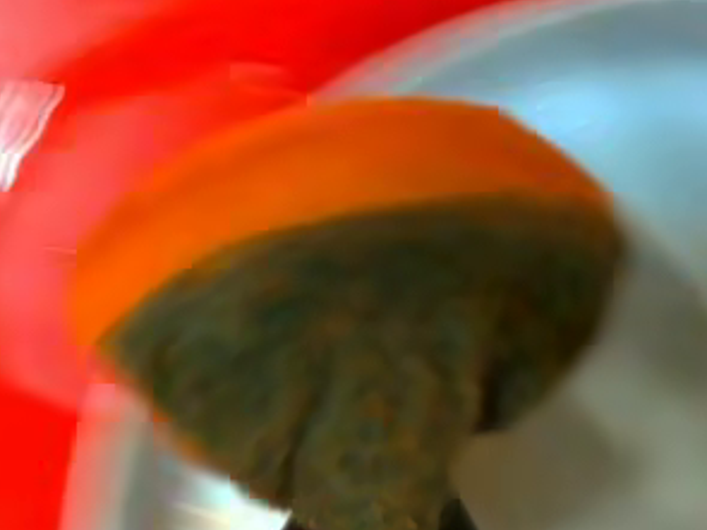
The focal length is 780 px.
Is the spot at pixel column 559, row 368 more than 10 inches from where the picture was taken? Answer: no
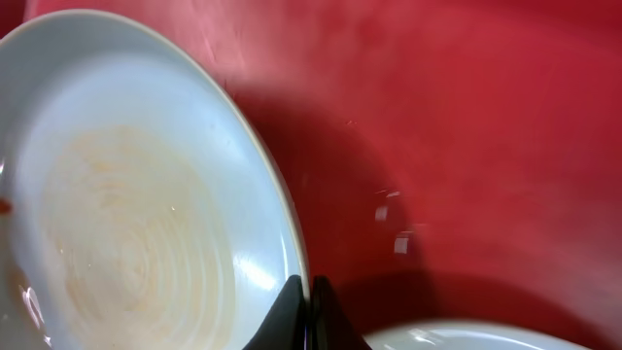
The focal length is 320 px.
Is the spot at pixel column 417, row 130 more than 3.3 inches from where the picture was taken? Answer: yes
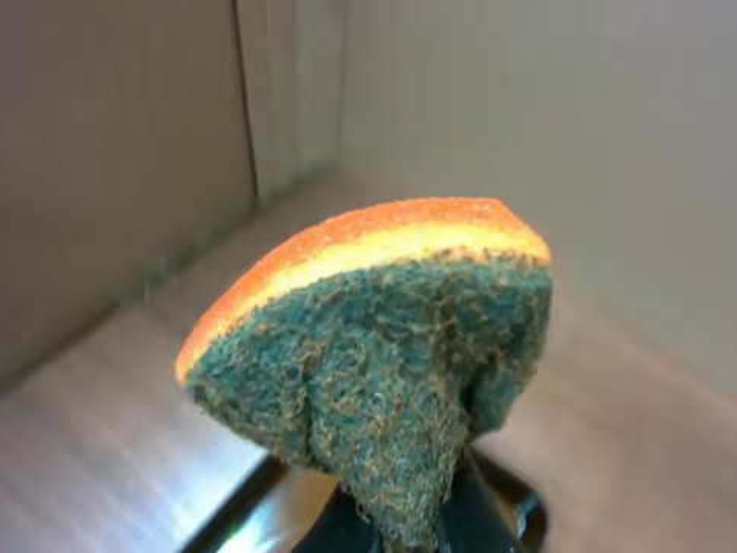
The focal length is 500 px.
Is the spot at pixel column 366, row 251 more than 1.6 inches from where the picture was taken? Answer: yes
